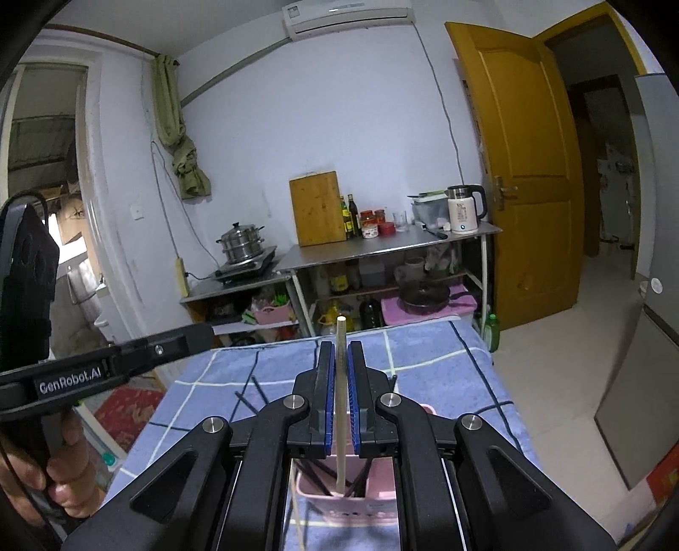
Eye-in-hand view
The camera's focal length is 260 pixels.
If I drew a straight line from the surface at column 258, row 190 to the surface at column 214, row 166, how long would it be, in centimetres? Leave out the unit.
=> 39.0
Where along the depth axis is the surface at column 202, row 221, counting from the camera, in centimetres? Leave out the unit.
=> 166.9
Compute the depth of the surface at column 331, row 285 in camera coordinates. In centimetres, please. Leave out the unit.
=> 163.7
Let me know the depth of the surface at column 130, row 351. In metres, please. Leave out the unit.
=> 0.091
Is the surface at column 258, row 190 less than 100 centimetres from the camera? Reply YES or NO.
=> NO.
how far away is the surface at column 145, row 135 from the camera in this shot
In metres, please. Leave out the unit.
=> 1.079
